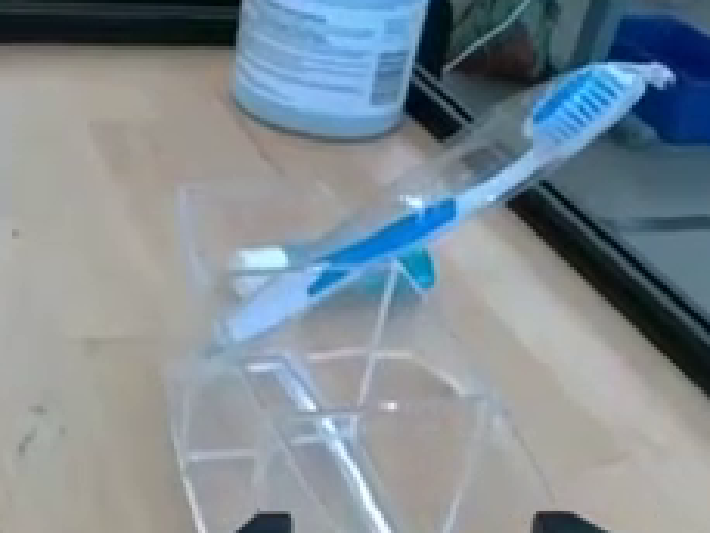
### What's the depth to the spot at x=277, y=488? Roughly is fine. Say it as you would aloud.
Three hundred thirty-seven millimetres

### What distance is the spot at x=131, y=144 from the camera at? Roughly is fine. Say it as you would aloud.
Five hundred forty-two millimetres

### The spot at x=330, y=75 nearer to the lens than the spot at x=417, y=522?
No

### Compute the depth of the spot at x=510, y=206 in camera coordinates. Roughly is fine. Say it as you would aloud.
Five hundred sixty-one millimetres

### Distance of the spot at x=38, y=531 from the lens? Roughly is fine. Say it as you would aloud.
Three hundred millimetres

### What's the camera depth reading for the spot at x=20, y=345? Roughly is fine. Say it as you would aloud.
Three hundred seventy-six millimetres

